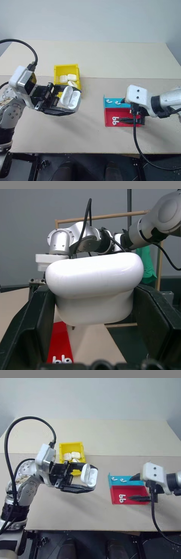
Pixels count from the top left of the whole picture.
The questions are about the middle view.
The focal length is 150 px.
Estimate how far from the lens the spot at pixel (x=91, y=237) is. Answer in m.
roughly 0.358m
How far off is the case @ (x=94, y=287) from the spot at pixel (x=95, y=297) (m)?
roughly 0.013m
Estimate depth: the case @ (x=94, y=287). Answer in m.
roughly 0.076m
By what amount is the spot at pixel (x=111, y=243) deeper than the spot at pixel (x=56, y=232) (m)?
roughly 0.073m
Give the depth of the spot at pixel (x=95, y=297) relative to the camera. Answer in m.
roughly 0.087m
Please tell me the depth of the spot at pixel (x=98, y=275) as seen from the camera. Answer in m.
roughly 0.075m
